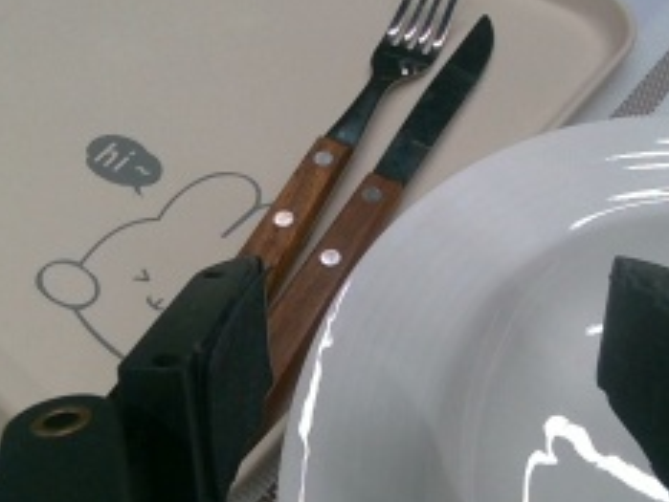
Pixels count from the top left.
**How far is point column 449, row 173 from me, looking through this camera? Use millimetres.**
I'd say 210 mm.

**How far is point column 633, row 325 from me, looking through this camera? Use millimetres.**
I'd say 89 mm.

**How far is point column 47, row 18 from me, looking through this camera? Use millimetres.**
I'd say 275 mm.

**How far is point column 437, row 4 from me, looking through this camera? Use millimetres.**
I'd say 254 mm.

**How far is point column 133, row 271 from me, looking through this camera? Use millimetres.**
I'd say 195 mm.

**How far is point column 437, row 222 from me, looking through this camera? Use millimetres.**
I'd say 158 mm.

